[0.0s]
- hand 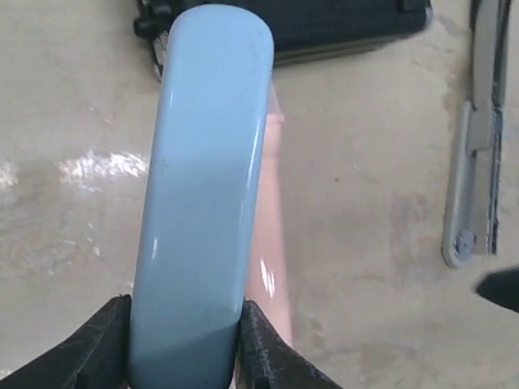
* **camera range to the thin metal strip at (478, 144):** 469 mm
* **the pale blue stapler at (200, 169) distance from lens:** 122 mm
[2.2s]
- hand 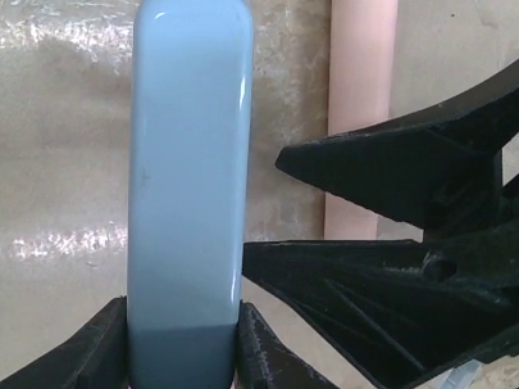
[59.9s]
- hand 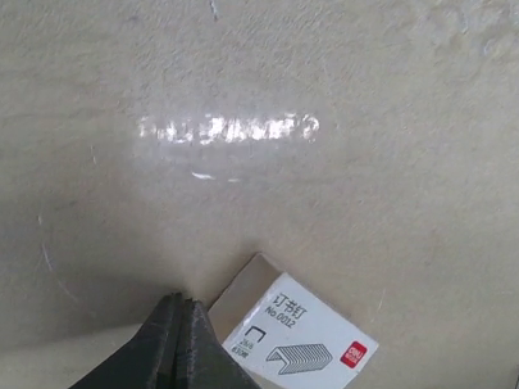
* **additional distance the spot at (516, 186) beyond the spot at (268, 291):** 45 mm
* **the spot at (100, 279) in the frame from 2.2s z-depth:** 257 mm
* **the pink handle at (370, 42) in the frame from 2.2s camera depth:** 276 mm
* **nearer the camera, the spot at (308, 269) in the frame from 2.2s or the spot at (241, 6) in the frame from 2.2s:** the spot at (241, 6) in the frame from 2.2s
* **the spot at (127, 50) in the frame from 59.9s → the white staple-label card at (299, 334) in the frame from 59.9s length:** 93 mm
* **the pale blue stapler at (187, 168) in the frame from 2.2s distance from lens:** 115 mm
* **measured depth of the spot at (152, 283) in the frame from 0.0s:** 116 mm
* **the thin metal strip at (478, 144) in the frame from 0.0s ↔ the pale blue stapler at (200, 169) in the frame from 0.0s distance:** 407 mm
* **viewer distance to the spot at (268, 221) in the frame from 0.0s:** 329 mm
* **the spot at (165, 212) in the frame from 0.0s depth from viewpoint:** 118 mm
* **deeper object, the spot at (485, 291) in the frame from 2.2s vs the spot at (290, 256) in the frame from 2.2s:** the spot at (290, 256) in the frame from 2.2s
